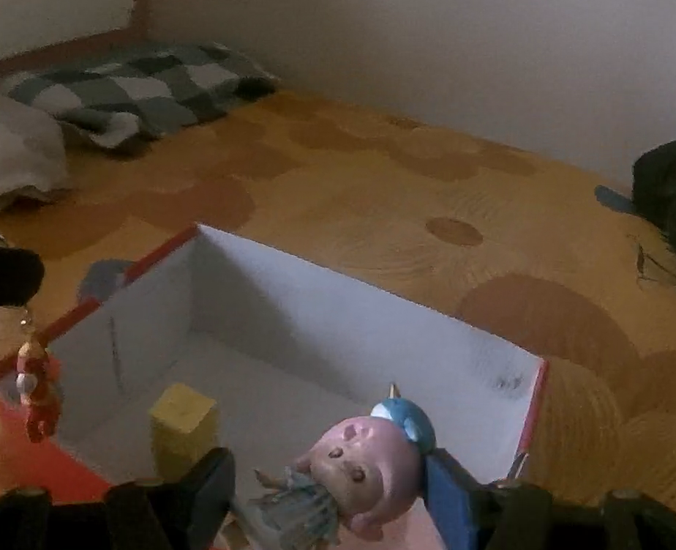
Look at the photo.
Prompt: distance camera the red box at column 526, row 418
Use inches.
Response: 11.7 in

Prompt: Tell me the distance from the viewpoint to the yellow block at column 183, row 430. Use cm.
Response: 29.1 cm

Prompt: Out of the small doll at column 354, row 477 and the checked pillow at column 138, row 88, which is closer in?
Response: The small doll

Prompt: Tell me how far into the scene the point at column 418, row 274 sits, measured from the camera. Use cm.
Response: 59.3 cm

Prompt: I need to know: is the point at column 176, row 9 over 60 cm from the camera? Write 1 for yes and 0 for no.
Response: 1

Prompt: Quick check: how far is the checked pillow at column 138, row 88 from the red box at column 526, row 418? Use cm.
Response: 84.0 cm

